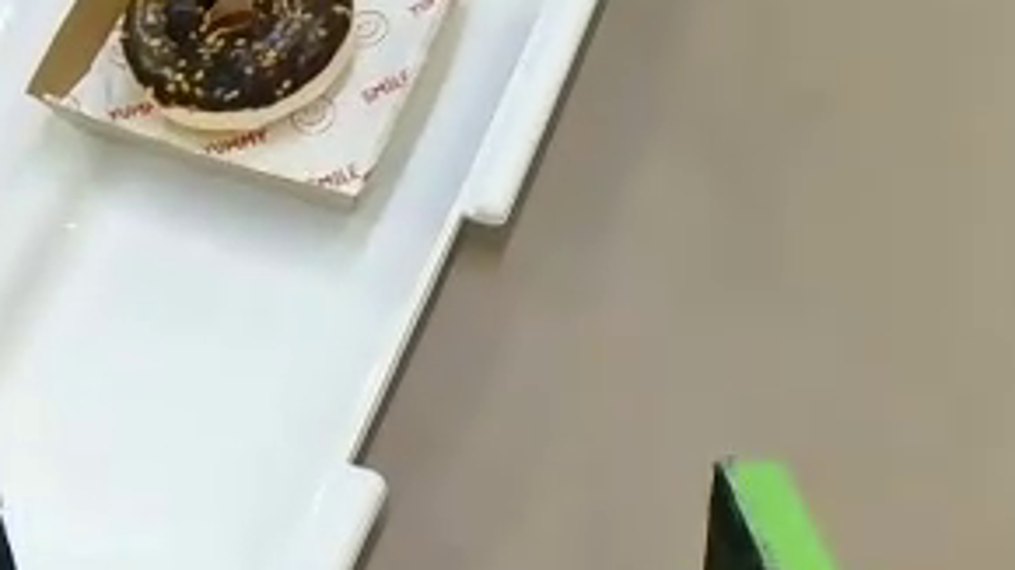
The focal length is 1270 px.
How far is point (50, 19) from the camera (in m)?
0.54
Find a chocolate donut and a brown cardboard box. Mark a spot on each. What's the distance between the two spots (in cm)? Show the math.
Chocolate donut: at (243, 15), depth ≈ 49.7 cm
Brown cardboard box: at (320, 155), depth ≈ 48.2 cm
Offset in the image plane ≈ 6.3 cm
Depth offset = 49.7 - 48.2 = 1.5 cm
Total distance = √(offset in the image plane² + depth offset²) = √(6.3² + 1.5²) = 6.5 cm
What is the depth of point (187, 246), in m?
0.47
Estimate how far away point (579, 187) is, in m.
0.47
